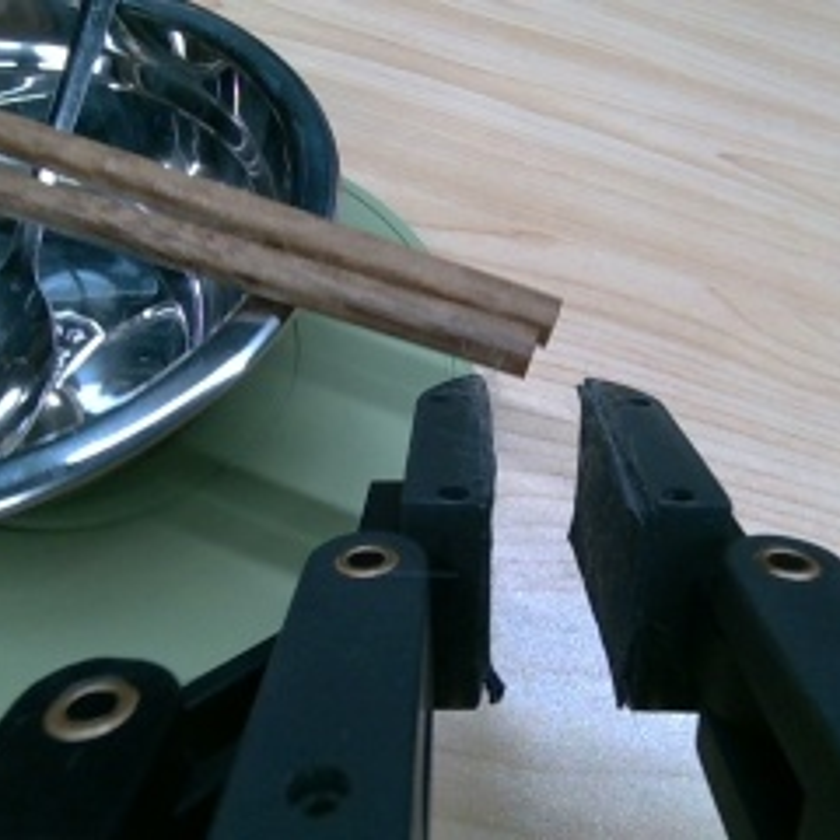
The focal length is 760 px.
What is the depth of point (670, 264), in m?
0.210
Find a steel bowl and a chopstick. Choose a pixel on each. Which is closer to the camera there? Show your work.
Steel bowl: at (201, 103), depth ≈ 15.9 cm
Chopstick: at (222, 236), depth ≈ 9.8 cm
Comparison: 9.8 < 15.9
Closer: chopstick
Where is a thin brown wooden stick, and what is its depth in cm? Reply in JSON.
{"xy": [103, 166], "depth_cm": 10.0}
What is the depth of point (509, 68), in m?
0.256
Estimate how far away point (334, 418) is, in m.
0.161
